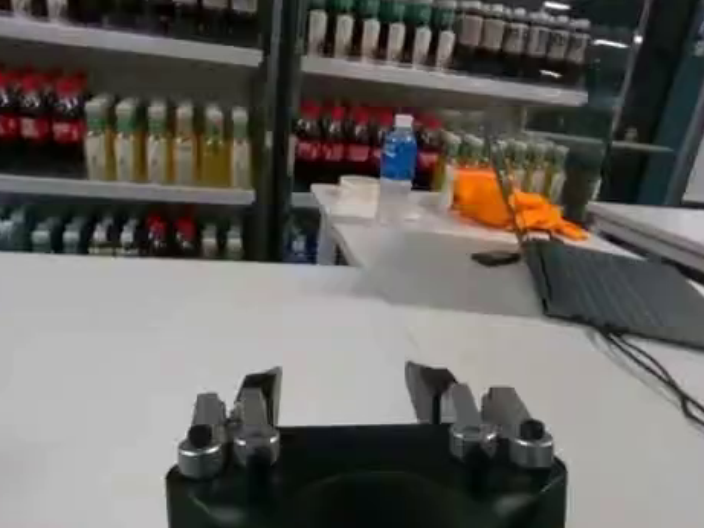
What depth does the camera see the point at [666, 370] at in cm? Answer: Approx. 54.9 cm
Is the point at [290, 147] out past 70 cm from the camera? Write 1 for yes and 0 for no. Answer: 1
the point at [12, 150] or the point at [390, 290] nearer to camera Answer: The point at [390, 290]
